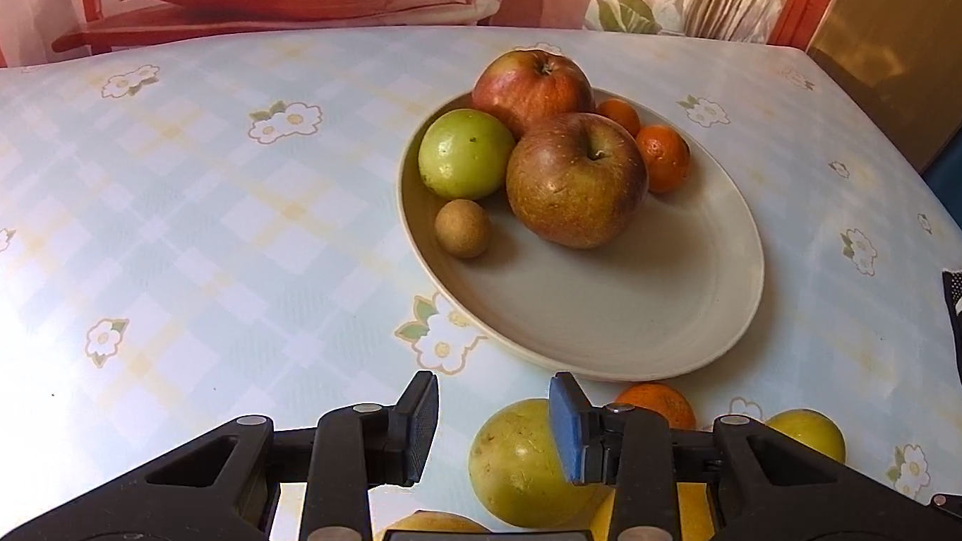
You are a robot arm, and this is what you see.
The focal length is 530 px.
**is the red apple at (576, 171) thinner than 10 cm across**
yes

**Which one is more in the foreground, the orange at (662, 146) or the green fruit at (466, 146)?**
the green fruit

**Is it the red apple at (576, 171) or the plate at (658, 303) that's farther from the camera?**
the plate

